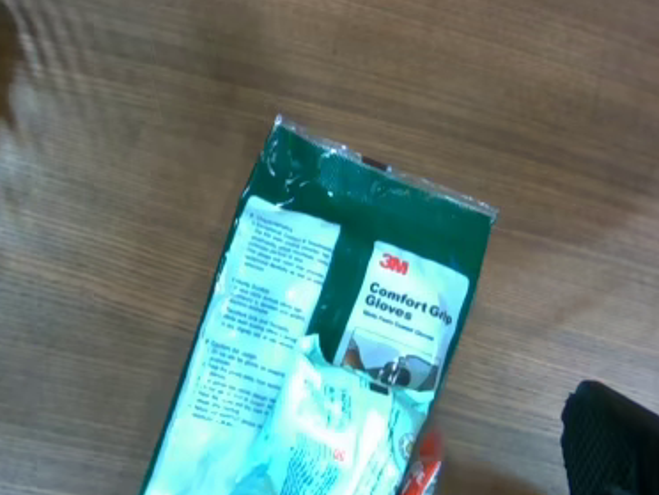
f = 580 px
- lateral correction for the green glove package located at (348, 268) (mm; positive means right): 43
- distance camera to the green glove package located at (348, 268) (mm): 300
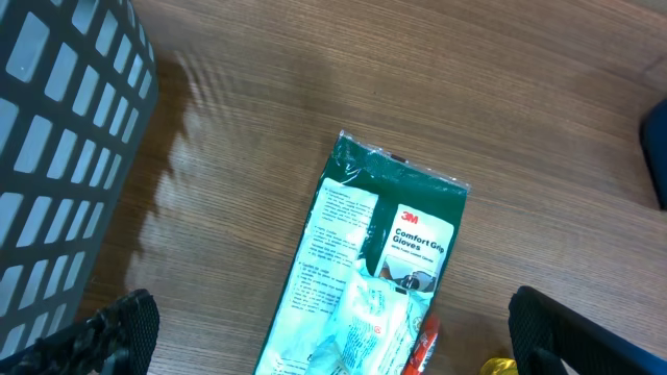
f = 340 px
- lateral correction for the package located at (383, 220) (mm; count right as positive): 43
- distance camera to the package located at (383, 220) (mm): 300
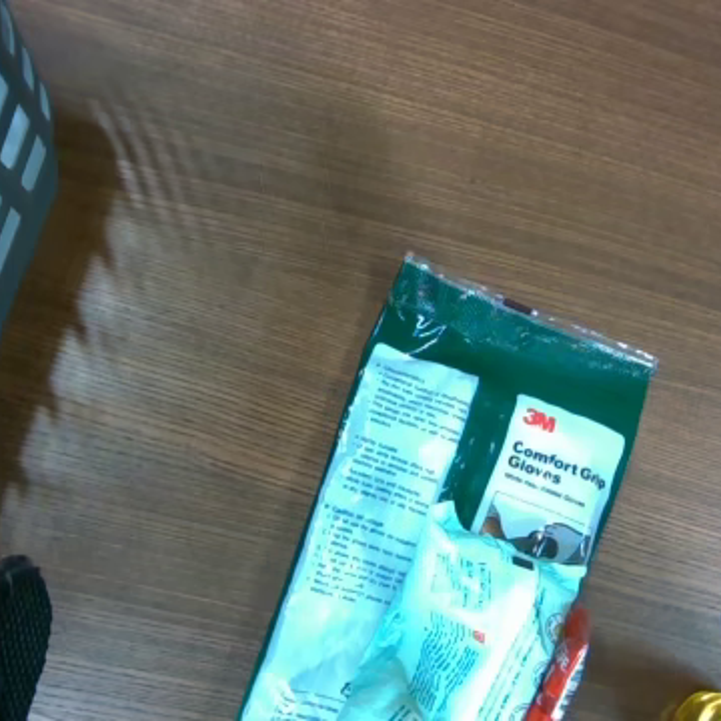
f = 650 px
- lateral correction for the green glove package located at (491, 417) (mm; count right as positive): 48
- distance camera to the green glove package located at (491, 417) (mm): 301
